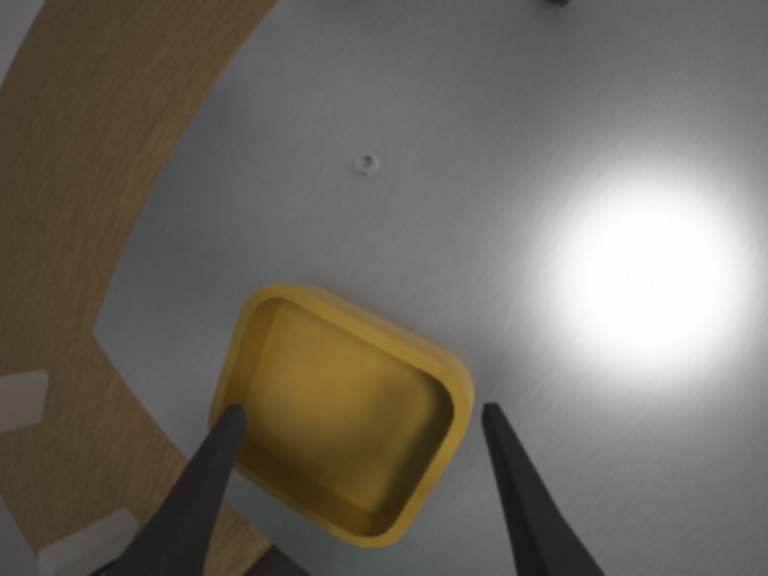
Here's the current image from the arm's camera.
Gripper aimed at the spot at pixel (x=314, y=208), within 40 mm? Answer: No.
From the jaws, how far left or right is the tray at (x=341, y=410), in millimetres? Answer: Left by 19 mm.
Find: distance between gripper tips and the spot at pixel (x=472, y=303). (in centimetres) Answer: About 10.6 cm.
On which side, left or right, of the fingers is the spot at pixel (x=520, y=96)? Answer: Right.
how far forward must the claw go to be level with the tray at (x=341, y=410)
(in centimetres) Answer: About 7.8 cm.
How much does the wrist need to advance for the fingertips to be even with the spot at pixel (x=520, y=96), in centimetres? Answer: About 13.1 cm.
